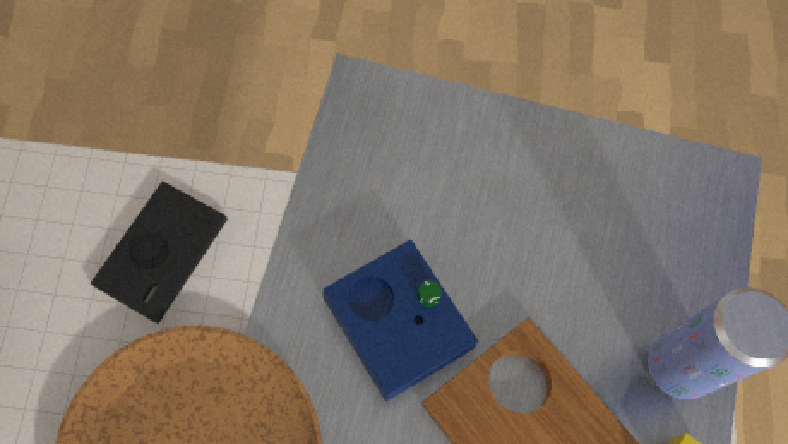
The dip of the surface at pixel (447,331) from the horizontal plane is 0 deg.
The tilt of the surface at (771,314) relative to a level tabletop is 0 deg.
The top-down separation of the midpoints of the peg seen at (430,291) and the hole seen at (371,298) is 4.5 cm.
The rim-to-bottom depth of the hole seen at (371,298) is 0.9 cm.
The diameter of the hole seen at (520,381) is 4.8 cm.
